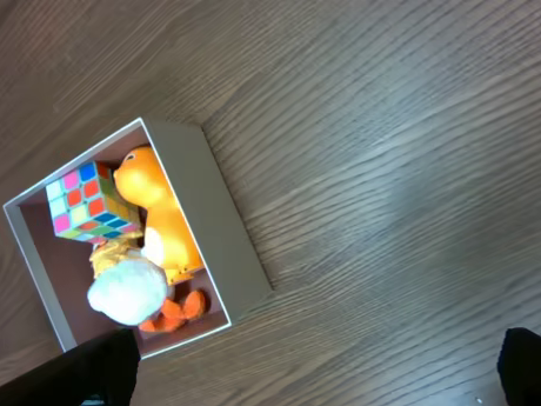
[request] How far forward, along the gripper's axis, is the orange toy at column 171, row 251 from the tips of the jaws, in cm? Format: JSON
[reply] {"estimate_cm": 22.9}
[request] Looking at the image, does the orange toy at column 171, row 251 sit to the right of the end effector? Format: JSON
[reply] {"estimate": false}
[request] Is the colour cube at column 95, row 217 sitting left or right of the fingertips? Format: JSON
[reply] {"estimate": "left"}
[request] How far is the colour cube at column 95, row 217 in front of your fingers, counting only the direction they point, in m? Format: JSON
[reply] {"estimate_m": 0.254}
